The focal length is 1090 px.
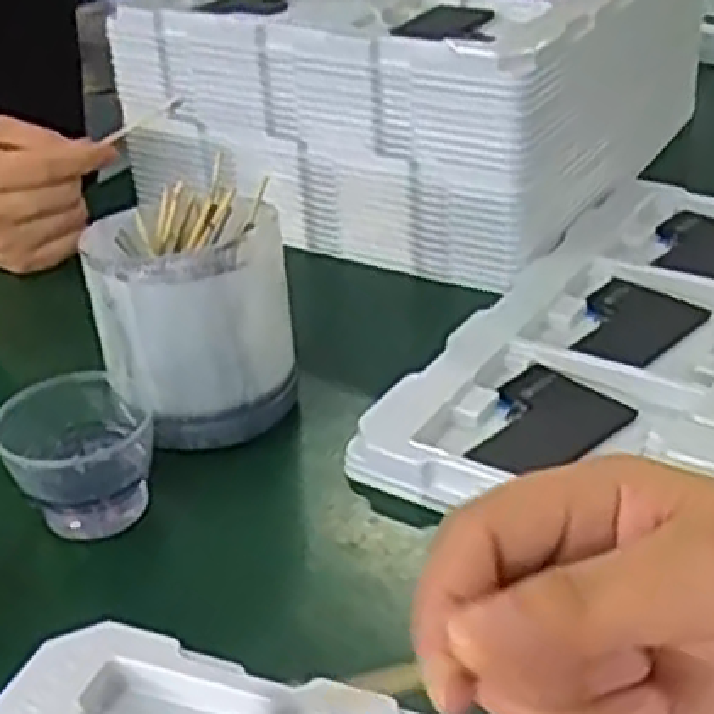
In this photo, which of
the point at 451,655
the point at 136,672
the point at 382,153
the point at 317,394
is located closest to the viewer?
the point at 451,655

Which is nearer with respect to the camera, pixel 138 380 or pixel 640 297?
pixel 138 380

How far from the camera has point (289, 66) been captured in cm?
62.0

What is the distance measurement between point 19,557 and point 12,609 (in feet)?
0.079

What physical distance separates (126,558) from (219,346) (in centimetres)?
10.4

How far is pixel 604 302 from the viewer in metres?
0.579

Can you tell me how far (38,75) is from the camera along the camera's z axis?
890mm

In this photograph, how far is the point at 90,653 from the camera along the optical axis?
34.7cm

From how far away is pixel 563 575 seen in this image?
234mm

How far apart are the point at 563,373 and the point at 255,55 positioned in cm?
26.2

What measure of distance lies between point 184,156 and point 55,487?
0.298 m

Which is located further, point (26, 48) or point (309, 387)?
point (26, 48)

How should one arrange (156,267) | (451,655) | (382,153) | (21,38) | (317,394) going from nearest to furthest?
1. (451,655)
2. (156,267)
3. (317,394)
4. (382,153)
5. (21,38)

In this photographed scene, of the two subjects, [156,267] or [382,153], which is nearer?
[156,267]

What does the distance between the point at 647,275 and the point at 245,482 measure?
24.7 centimetres

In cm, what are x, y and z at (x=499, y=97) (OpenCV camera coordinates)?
(7.2, -13.1, 55.5)

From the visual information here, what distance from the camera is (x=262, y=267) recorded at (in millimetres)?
475

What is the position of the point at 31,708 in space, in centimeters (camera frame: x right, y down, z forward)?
(-9.9, 10.6, 33.0)

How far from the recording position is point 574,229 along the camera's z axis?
2.094ft

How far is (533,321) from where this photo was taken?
0.555 metres

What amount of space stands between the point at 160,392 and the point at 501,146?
223 millimetres

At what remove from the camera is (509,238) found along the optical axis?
0.595 metres

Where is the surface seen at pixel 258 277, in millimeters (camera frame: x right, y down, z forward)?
(-43, -34, 476)
